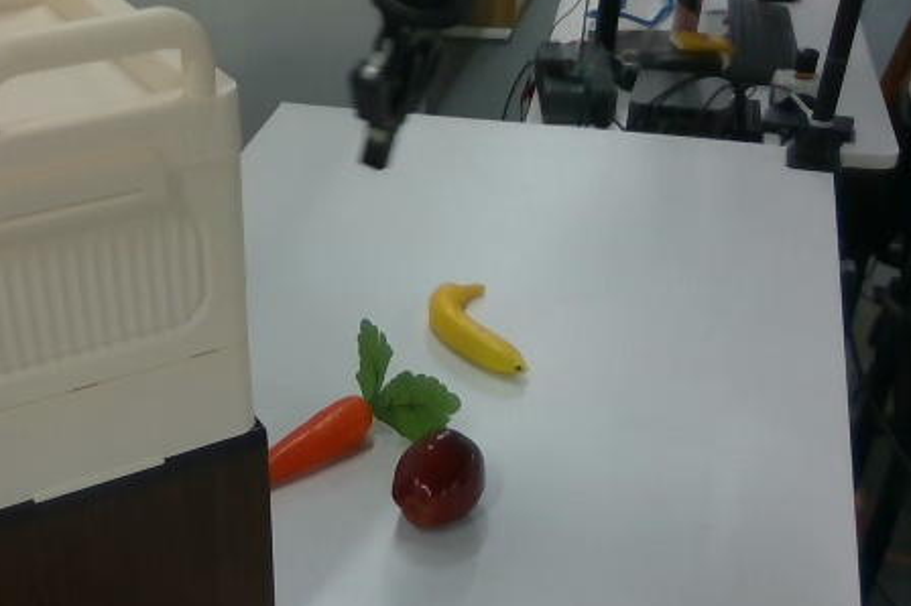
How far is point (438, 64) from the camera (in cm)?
100.9
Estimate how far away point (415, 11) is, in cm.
91.1
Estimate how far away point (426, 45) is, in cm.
96.5
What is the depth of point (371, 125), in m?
0.996
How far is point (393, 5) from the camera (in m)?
0.916
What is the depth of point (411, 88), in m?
0.971
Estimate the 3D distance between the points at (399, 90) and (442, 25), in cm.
6.9
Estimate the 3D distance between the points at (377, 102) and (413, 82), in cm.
4.5
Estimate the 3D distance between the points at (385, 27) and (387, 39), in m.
0.010
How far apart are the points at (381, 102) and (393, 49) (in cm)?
4.0
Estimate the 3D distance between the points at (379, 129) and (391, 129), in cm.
1.0
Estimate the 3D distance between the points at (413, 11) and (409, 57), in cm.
4.3
